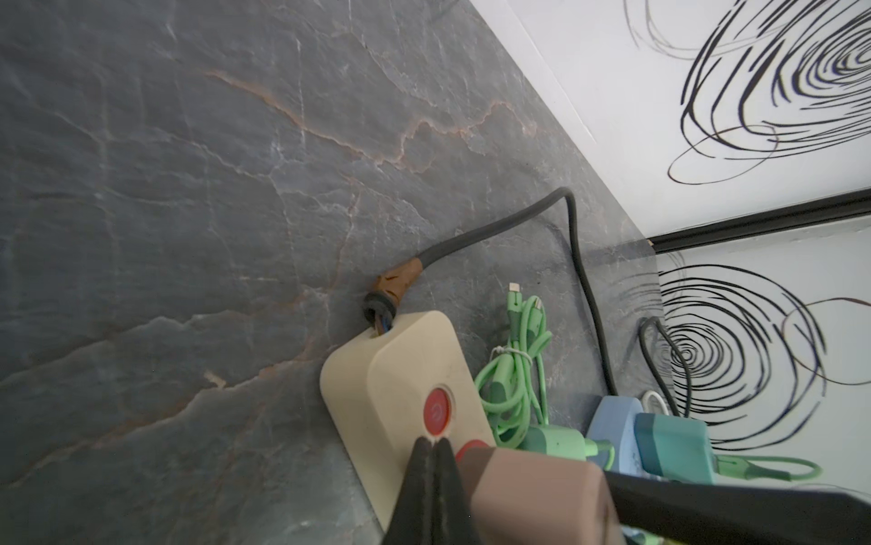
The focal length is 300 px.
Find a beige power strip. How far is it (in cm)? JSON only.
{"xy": [397, 387], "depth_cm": 9.7}
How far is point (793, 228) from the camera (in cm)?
52.7
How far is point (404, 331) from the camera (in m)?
0.104
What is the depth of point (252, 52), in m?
0.111
